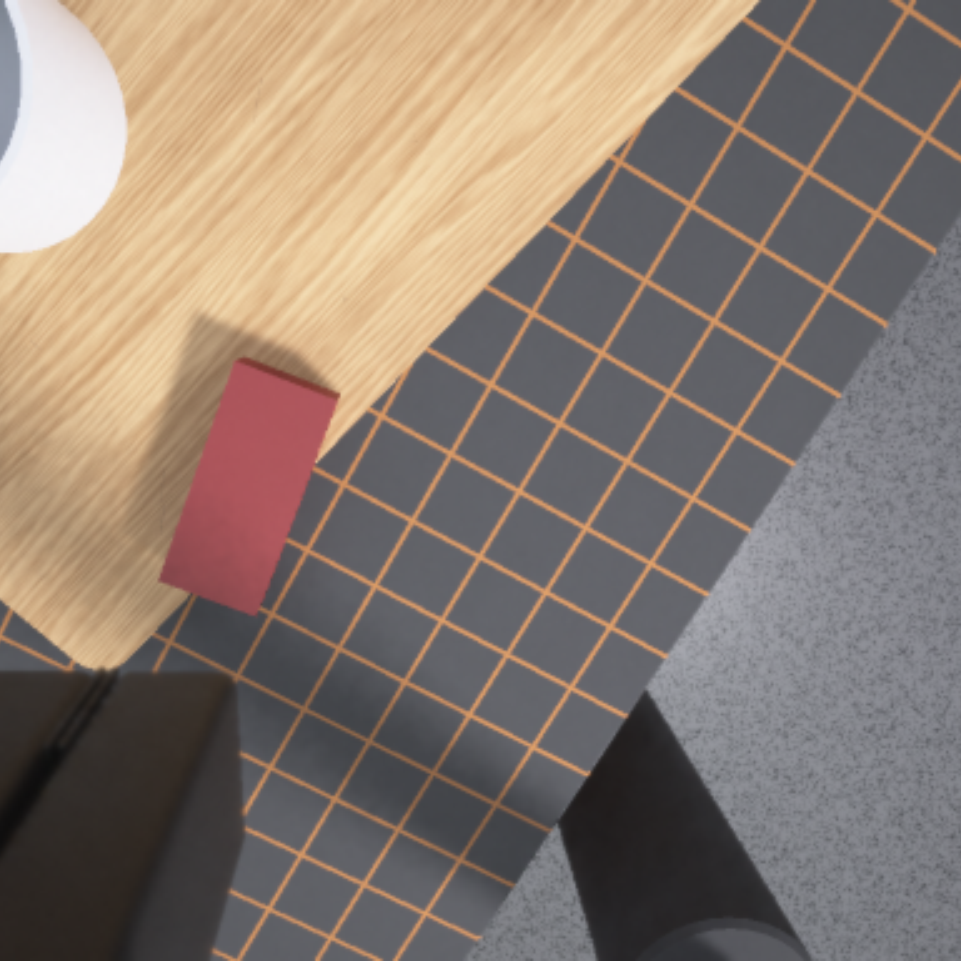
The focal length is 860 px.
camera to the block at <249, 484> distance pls 31.7 cm.
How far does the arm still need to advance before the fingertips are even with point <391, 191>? 24.5 cm.
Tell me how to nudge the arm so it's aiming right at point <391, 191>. Right by 2.4 cm and up by 7.1 cm.
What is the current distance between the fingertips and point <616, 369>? 26.8 cm.
